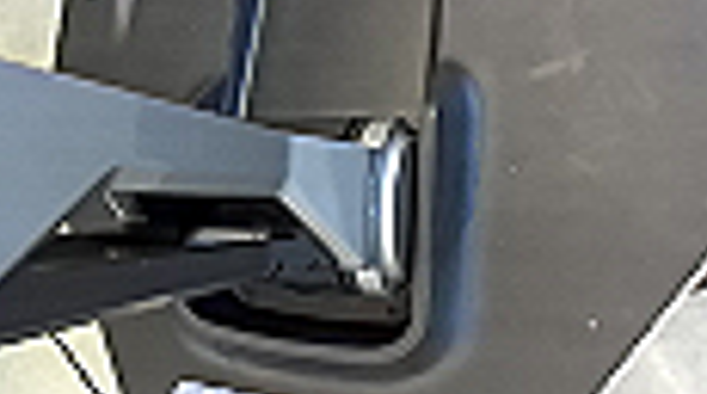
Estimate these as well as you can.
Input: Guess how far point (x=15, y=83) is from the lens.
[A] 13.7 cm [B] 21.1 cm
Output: A
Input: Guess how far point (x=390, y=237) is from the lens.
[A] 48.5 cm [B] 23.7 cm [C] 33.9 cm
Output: C
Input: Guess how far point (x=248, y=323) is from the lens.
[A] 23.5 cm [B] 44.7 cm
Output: B
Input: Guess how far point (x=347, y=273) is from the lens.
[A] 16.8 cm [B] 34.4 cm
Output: B
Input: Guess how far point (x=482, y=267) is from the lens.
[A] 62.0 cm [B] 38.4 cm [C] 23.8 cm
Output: B
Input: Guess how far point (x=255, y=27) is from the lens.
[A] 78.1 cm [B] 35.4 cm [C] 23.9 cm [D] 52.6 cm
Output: D
